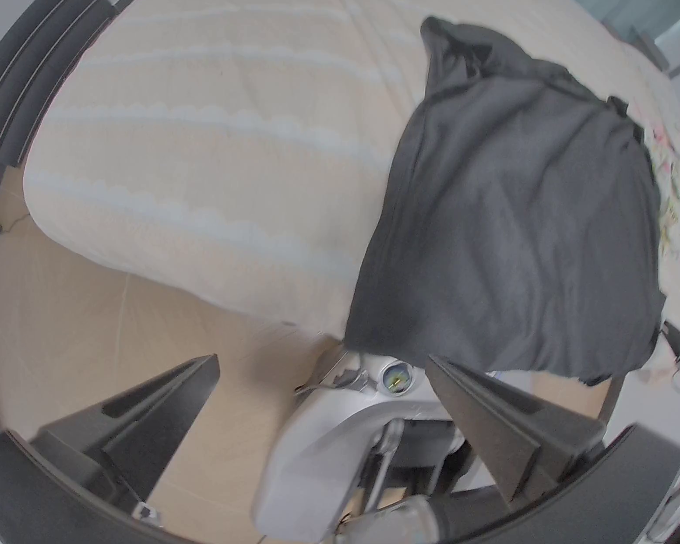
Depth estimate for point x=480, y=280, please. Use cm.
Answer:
14.3 cm
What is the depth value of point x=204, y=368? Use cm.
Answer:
8.2 cm
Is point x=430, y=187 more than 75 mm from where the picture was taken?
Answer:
yes
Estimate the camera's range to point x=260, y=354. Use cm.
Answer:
57.4 cm
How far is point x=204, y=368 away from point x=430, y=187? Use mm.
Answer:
156 mm
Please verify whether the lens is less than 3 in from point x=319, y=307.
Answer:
no
